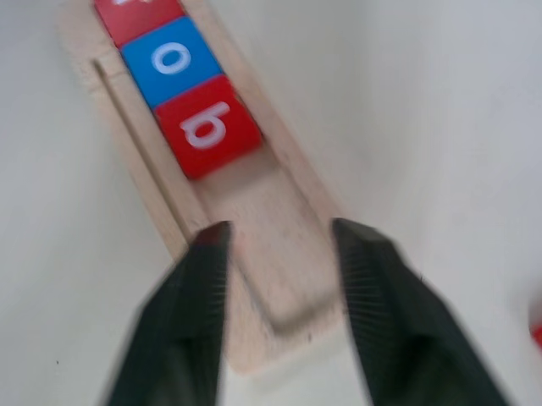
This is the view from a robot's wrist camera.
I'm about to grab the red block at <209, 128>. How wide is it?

About 32 mm.

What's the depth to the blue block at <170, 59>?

I'd say 134 mm.

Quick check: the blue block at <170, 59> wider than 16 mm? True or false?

True.

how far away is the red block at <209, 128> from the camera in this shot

It's about 127 mm away.

